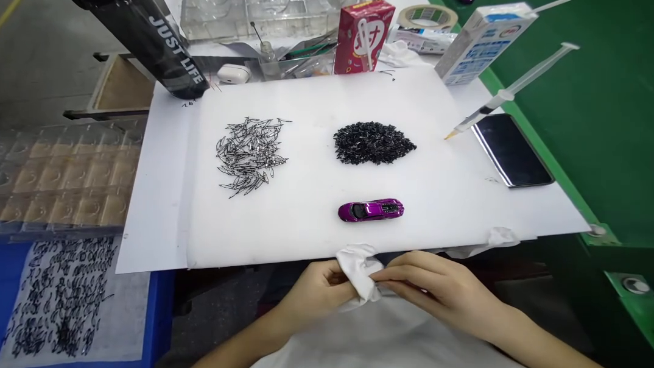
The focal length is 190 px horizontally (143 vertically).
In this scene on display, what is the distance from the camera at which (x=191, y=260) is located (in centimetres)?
20.9

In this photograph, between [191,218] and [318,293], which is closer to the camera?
[318,293]

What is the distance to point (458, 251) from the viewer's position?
0.936 ft

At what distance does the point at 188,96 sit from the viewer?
345 mm

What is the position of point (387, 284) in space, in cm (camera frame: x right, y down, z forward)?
(6.0, 13.3, 19.0)

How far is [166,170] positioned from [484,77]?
0.597 metres

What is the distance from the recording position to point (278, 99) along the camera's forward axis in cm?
33.0

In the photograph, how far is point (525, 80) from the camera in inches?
8.83

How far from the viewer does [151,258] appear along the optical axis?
0.222m

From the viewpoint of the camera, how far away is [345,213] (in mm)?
234

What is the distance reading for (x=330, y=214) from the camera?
24.2 centimetres

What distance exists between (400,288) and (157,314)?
0.416 meters

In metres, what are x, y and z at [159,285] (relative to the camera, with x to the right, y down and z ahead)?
(-0.303, 0.243, 0.298)

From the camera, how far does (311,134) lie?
0.297 m

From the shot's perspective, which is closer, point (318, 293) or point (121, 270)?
point (318, 293)

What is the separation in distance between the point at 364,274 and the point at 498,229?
17.2 centimetres

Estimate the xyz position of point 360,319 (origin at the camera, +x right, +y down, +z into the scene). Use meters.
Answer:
(0.045, 0.240, 0.245)

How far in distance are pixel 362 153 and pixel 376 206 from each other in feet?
0.332

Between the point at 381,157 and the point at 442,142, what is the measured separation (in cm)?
9.7

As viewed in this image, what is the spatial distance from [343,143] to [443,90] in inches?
8.44
